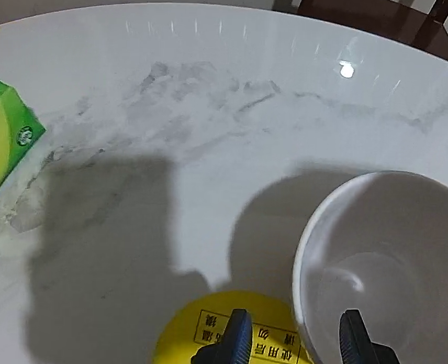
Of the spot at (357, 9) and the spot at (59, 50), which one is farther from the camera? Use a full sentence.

As for the spot at (59, 50) and the spot at (357, 9), the farther away is the spot at (357, 9).

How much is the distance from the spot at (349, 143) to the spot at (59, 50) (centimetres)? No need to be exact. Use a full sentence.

Between the spot at (349, 143) and the spot at (59, 50), the distance is 30 cm.

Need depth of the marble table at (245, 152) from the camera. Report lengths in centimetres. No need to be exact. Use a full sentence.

In this image, the depth of the marble table at (245, 152) is roughly 22 cm.

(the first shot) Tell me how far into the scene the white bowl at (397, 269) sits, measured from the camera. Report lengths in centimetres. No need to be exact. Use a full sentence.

Measured from the camera, the white bowl at (397, 269) is 16 cm away.

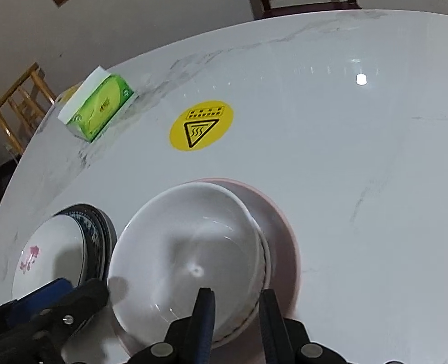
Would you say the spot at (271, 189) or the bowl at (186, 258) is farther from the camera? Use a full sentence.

Between the spot at (271, 189) and the bowl at (186, 258), the one lying at greater depth is the spot at (271, 189).

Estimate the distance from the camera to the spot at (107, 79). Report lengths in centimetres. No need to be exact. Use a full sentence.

The spot at (107, 79) has a depth from the camera of 49 cm.

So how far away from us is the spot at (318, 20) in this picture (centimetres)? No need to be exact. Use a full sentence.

From the lens, the spot at (318, 20) is about 47 cm away.

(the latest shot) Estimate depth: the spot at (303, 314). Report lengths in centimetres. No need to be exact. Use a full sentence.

In camera coordinates, the spot at (303, 314) has a depth of 21 cm.

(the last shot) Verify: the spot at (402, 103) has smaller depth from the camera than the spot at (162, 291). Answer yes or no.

no

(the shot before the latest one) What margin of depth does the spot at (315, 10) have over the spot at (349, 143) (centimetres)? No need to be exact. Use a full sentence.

The front-to-back separation from the spot at (349, 143) back to the spot at (315, 10) is 34 cm.

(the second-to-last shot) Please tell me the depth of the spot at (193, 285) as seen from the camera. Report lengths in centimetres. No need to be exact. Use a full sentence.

The image puts the spot at (193, 285) at a depth of 18 cm.

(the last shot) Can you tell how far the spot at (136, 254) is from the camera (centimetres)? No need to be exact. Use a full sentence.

Relative to the camera, the spot at (136, 254) sits at a depth of 17 cm.

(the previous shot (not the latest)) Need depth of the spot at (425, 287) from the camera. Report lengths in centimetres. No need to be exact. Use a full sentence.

As far as I can tell, the spot at (425, 287) is 15 cm from the camera.

